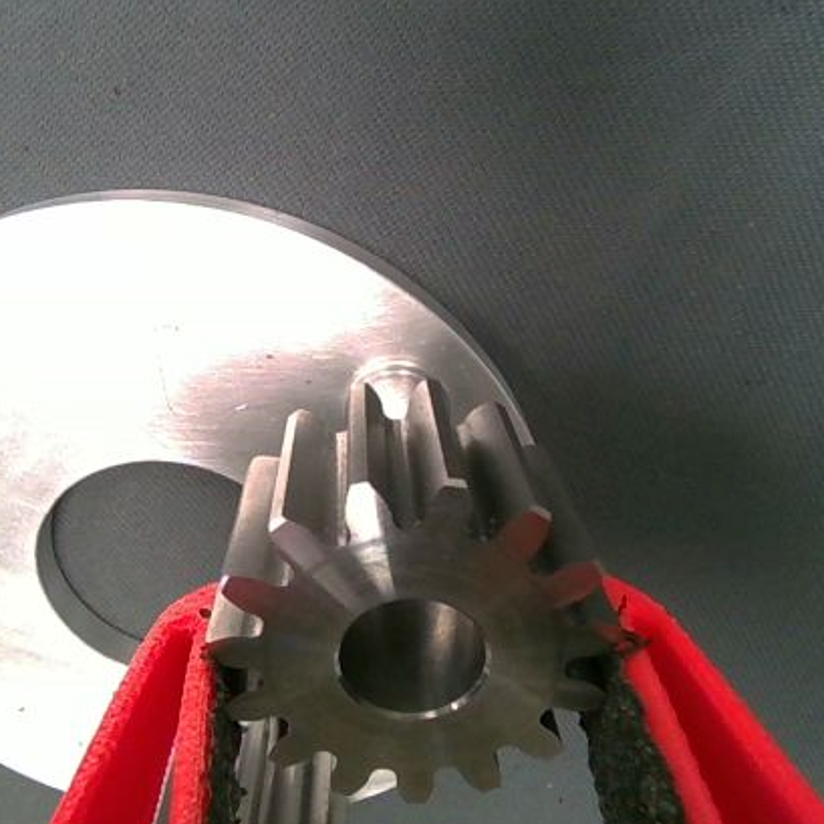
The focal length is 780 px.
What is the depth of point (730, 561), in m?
0.148
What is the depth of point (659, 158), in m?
0.118
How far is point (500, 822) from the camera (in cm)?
17.8
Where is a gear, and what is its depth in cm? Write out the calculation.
Location: (401, 627)
Endpoints: (288, 429), (498, 780)
Size in pixels = √((498 − 288)² + (780 − 429)²) = 409 px
Real size ≈ 4.5 cm
Distance from the camera = focal length × real size ÷ size in pixels = 780 × 4.5 ÷ 409 = 8.6 cm
